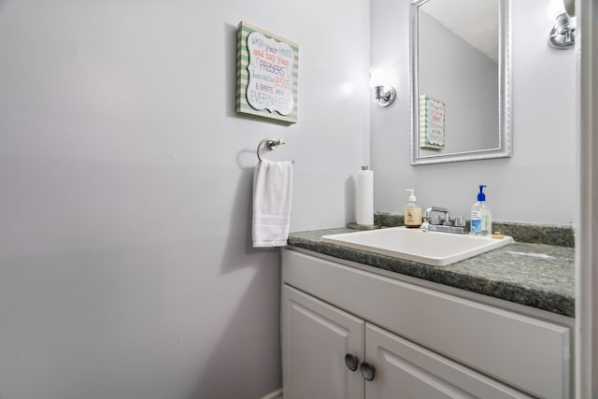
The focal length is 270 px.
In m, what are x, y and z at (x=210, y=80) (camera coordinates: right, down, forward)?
(-0.34, -0.45, 1.03)

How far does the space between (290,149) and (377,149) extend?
1.89 ft

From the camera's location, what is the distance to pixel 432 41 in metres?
1.33

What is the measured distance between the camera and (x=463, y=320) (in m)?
0.61

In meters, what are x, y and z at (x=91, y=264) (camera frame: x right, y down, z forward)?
(-0.64, 0.20, 0.84)

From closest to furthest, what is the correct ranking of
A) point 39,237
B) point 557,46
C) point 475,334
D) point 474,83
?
point 475,334 < point 39,237 < point 557,46 < point 474,83

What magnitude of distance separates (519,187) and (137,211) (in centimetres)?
139

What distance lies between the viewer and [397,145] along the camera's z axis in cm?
144

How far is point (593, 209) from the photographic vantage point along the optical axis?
28cm

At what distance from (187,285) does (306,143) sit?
795mm

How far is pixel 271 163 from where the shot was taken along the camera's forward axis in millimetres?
1097

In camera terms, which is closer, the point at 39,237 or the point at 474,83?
the point at 39,237

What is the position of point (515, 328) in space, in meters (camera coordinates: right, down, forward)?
(0.43, 0.26, 0.54)

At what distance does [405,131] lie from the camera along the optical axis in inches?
55.1

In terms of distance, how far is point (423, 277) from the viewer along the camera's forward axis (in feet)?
2.23

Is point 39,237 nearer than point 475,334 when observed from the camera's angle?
No

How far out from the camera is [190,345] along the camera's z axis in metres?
1.01

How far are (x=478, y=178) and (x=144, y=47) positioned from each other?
1.37 m

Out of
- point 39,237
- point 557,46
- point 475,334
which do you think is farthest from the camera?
point 557,46

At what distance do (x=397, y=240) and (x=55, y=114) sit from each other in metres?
1.31

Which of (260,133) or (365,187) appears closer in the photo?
(260,133)

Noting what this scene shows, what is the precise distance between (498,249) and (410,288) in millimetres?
414

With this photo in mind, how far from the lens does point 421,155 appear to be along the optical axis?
134cm
